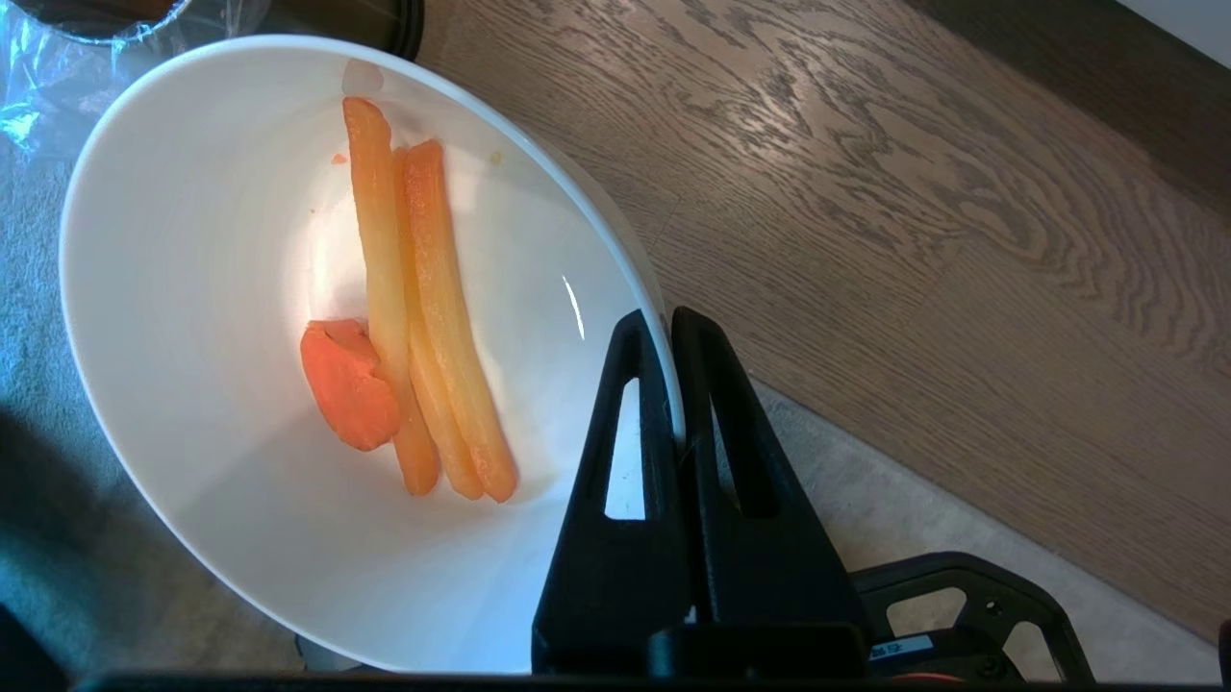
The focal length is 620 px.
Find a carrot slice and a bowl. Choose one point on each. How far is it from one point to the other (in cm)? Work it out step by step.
Carrot slice: pixel (446, 318), depth ≈ 13.6 cm
Bowl: pixel (212, 258), depth ≈ 13.2 cm
Difference in the image plane ≈ 5.2 cm
Depth difference = 13.6 − 13.2 = 0.4 cm
Total distance = √(difference in the image plane² + depth difference²) = √(5.2² + 0.4²) = 5.2 cm
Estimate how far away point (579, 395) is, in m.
0.148
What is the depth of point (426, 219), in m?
0.130
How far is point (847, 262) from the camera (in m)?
0.722
